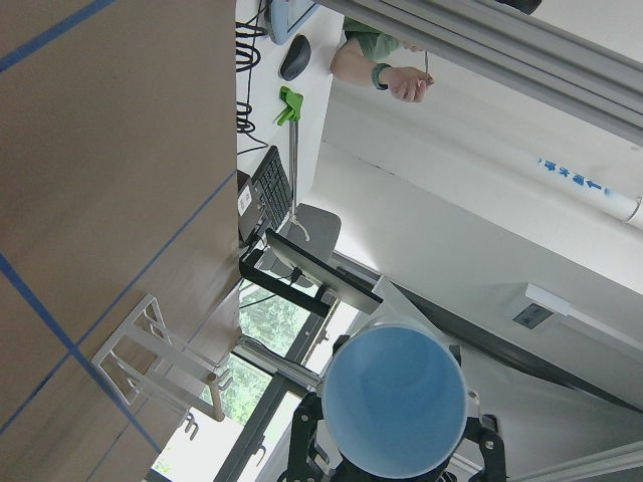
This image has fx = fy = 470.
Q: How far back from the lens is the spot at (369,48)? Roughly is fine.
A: 1.37 meters
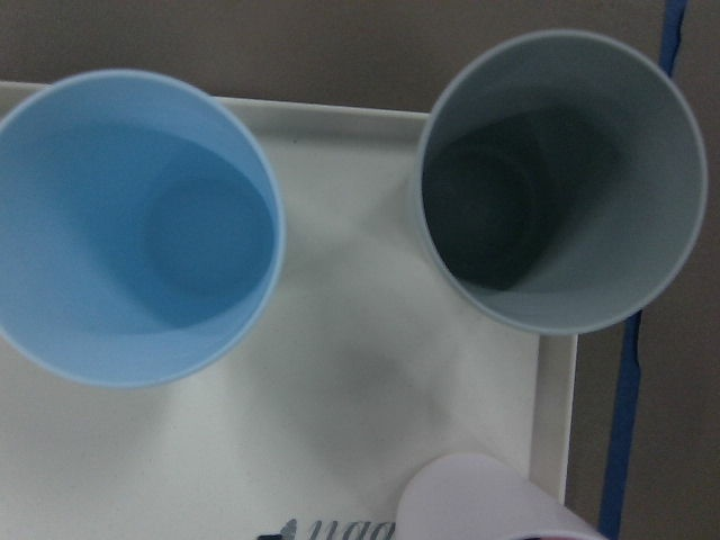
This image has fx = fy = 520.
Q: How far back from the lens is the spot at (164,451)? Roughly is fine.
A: 0.21 meters
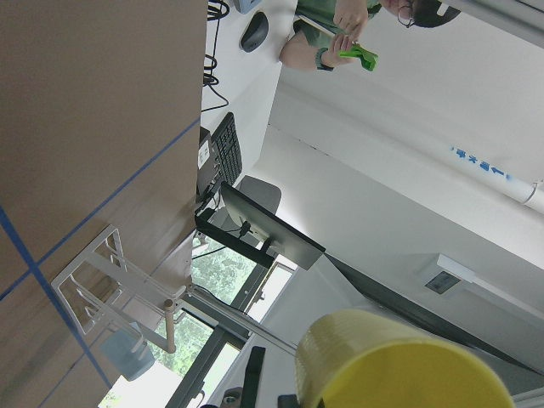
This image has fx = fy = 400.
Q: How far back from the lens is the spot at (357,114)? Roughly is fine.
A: 2.52 meters
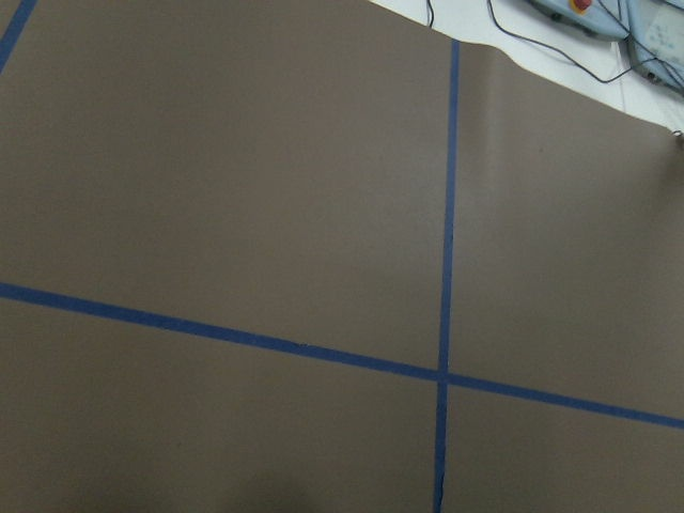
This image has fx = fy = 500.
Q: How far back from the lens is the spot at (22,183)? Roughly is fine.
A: 0.36 meters
